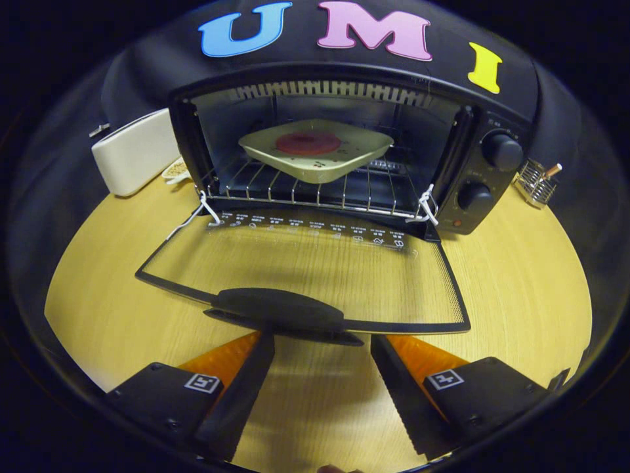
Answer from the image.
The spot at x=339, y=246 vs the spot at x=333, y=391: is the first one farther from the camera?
yes
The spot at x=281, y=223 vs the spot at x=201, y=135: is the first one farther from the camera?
yes
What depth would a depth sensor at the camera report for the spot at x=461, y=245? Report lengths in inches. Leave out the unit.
9.2
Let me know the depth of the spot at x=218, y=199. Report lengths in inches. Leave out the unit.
9.1
